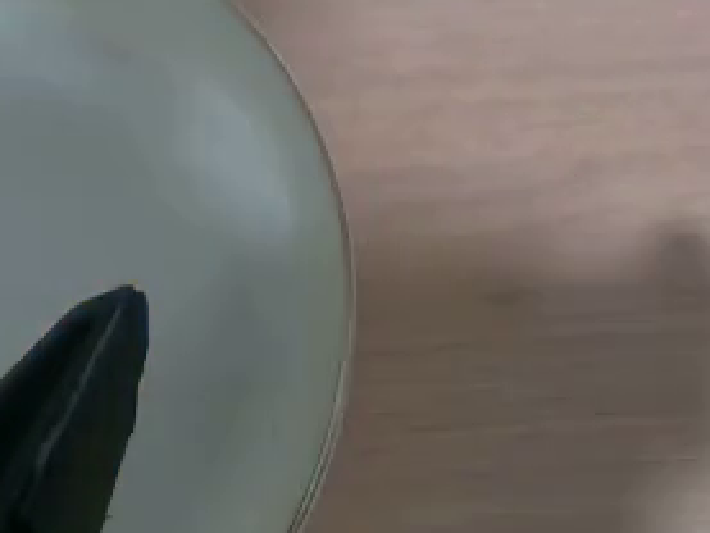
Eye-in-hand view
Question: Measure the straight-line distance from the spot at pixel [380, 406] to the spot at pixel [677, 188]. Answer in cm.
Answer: 6.3 cm

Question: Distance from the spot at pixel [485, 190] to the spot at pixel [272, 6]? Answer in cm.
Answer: 5.7 cm

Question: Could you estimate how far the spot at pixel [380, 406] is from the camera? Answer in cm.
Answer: 13.9 cm

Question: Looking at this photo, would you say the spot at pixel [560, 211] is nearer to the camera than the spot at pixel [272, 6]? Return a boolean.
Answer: True

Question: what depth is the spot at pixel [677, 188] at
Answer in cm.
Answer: 14.3 cm

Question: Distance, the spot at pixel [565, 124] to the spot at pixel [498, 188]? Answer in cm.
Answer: 1.7 cm

